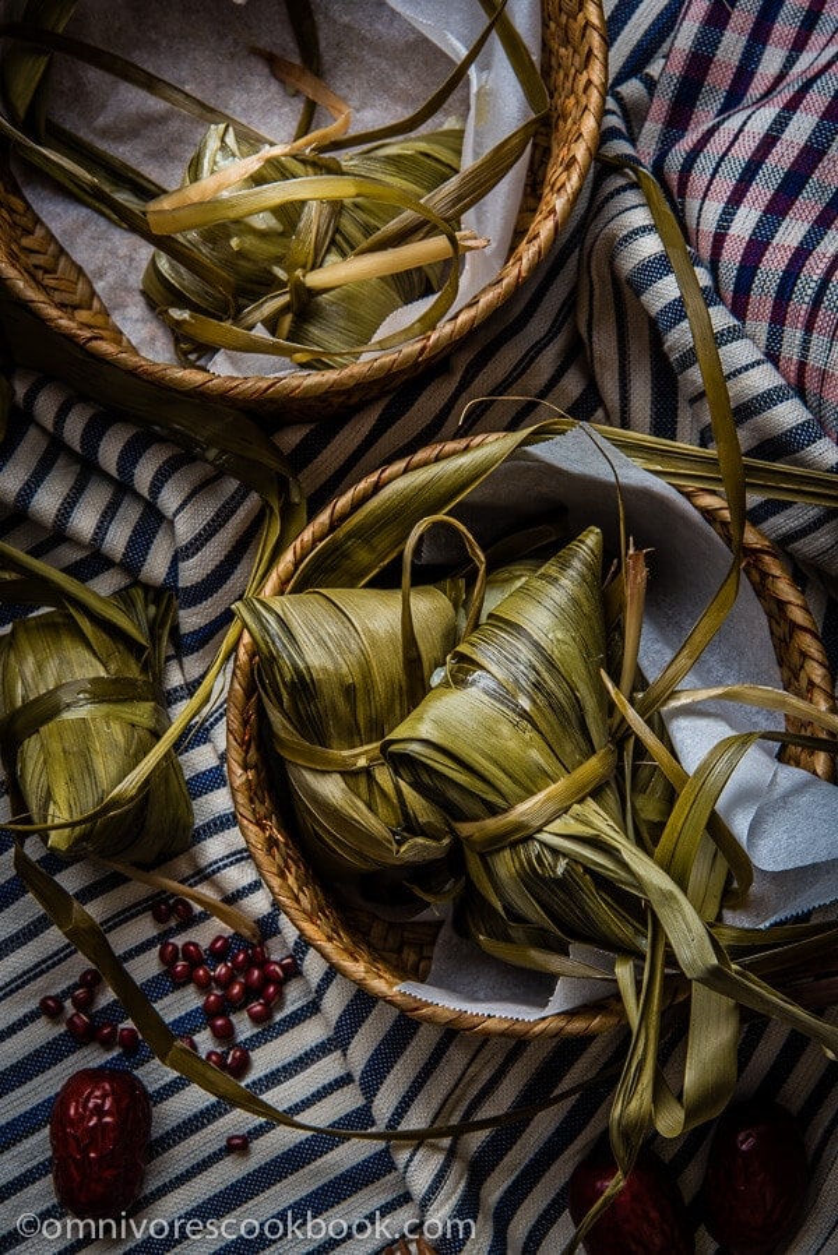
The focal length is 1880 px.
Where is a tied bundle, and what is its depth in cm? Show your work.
Location: (528, 767)
Edges: (528, 578), (532, 963)
Size in pixels = √((532 − 528)² + (963 − 578)²) = 385 px
Real size ≈ 9.4 cm
Distance from the camera = focal length × real size ÷ size in pixels = 1880 × 9.4 ÷ 385 = 45.9 cm
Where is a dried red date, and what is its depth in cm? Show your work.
Location: (99, 1142)
Edges: (94, 1219), (106, 1068)
Size in pixels = √((106 − 94)² + (1219 − 1068)²) = 151 px
Real size ≈ 4.2 cm
Distance from the camera = focal length × real size ÷ size in pixels = 1880 × 4.2 ÷ 151 = 52.3 cm
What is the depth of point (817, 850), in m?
0.461
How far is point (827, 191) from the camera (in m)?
0.508
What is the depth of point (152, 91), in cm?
53.4
